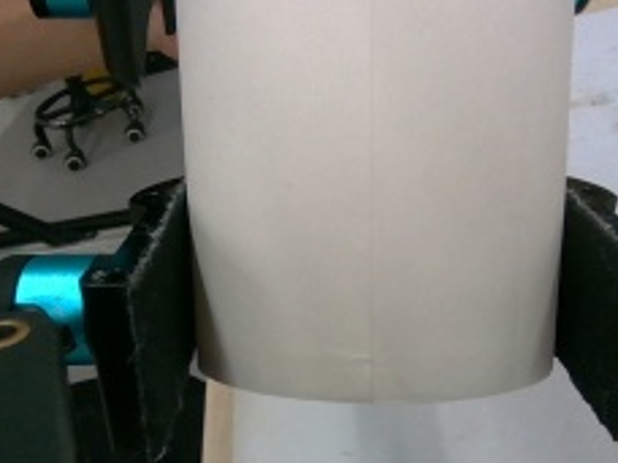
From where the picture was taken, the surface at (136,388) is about 0.070 m away.
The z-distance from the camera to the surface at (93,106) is 2.123 m.
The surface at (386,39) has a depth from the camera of 0.070 m.
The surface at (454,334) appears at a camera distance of 0.079 m.
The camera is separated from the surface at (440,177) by 0.073 m.
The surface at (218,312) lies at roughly 0.087 m from the camera.
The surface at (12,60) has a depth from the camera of 0.340 m.
